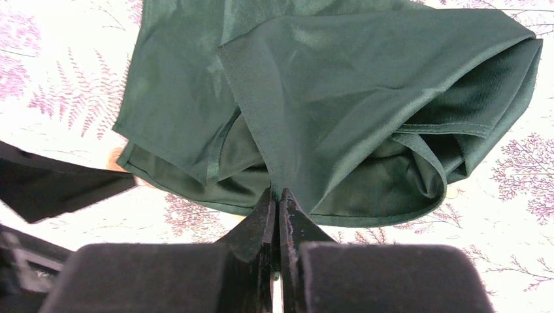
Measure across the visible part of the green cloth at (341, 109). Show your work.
Physical span ~ 32.7 cm
Edge pixels: (127, 85), (508, 128)
Apparent span = sqrt((508 - 127)**2 + (128 - 85)**2) = 383 px
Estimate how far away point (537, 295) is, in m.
0.23
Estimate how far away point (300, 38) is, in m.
0.23
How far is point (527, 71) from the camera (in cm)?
18.2
